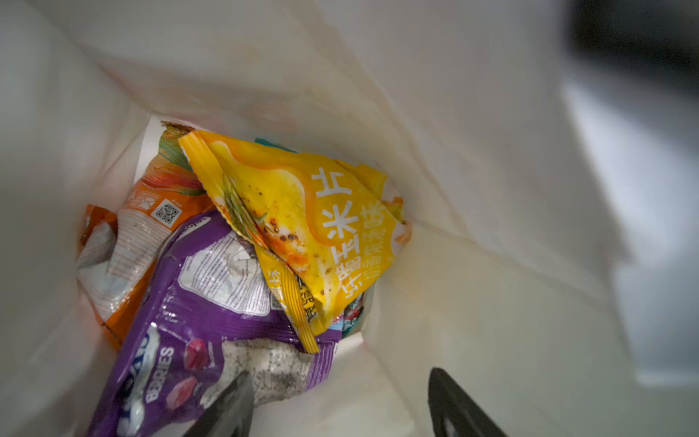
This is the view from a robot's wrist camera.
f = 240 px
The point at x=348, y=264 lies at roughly 6 inches from the camera.
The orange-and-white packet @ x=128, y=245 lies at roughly 5 inches from the camera.
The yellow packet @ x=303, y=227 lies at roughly 5 inches from the camera.
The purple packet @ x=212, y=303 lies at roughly 5 inches from the camera.
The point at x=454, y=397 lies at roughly 3 inches from the camera.
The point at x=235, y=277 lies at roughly 5 inches from the camera.
